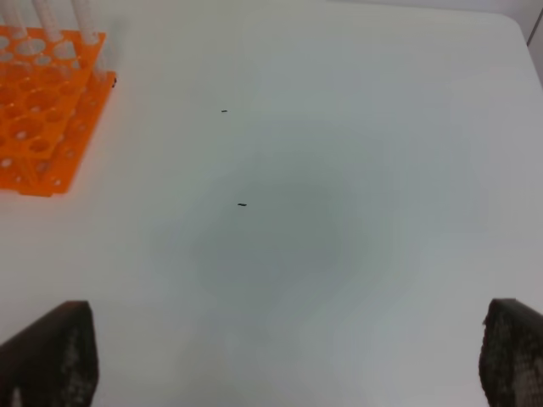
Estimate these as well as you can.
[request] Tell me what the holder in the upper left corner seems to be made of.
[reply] It seems to be made of orange plastic.
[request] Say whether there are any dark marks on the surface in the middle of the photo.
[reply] Yes, two small ones.
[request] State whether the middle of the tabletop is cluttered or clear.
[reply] The middle of the tabletop is clear, with no objects resting on it.
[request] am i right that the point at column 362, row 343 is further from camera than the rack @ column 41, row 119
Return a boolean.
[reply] false
